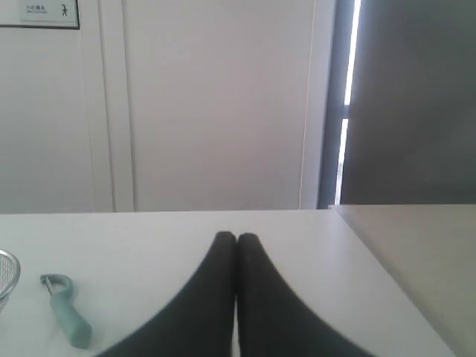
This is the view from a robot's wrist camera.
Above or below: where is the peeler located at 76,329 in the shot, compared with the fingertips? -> Below
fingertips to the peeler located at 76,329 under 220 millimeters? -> No
